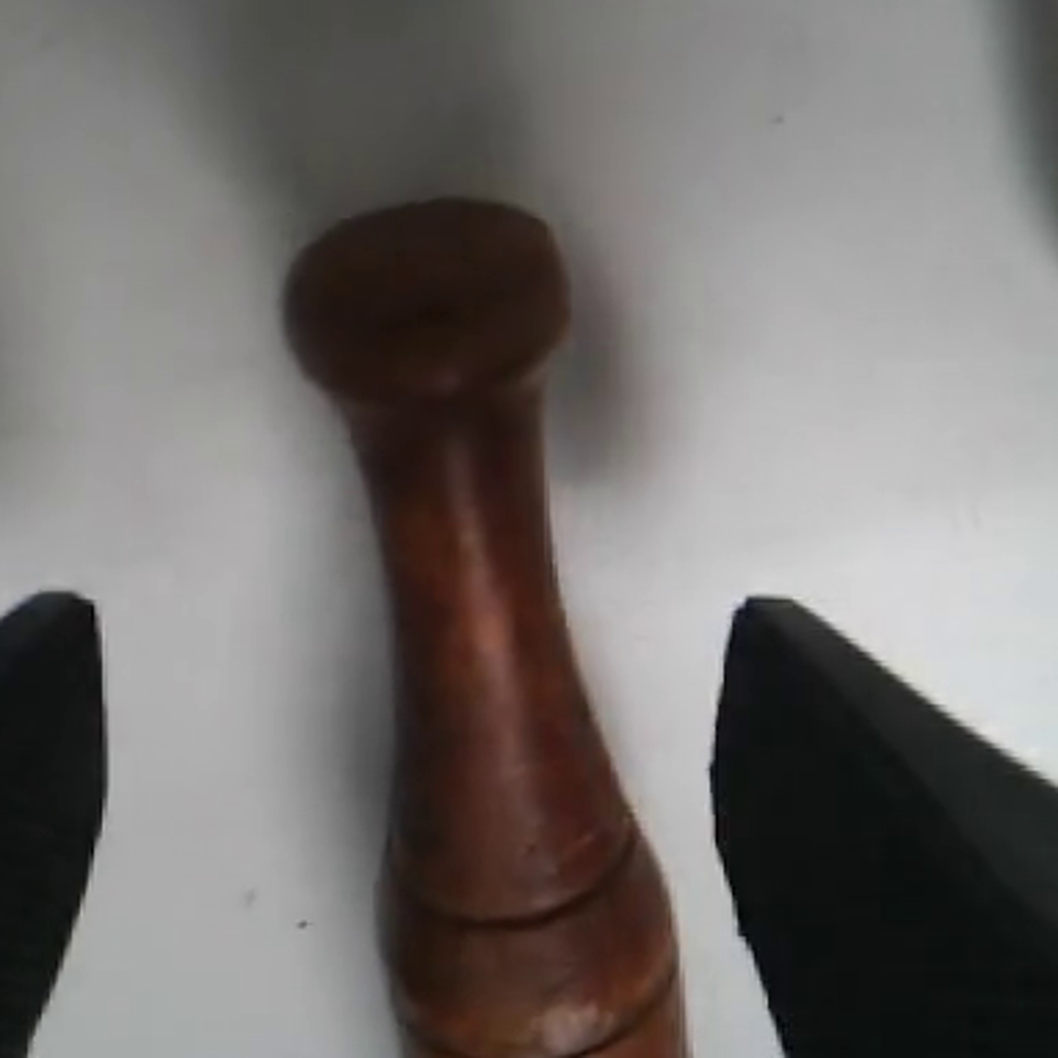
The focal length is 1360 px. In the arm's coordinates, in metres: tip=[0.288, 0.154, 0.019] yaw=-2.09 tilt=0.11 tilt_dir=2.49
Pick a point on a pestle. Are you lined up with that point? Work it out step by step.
Pestle: pixel (479, 689)
Spot straight below the gripper: (409, 722)
Error right in the image ≈ 0.006 m
Error up in the image ≈ 0.005 m
Image right, in the arm's axes = (cos(yaw), sin(yaw)) = (cos(-2.09), sin(-2.09)) = (-0.496, -0.868)
Image up, in the arm's axes = (-sin(yaw), cos(yaw)) = (0.868, -0.496)
Move = error right * image right + error up * image up = 0.006 * (-0.496, -0.868) + 0.005 * (0.868, -0.496) = (0.001, -0.008) m
New position = tip + move = (0.288, 0.154) + (0.001, -0.008) = (0.289, 0.146) m
Distance to move = sqrt(0.001^2 + (-0.008)^2) = 0.008 m
Lined up (within 0.02 m)? 0.008 < 0.02, so yes
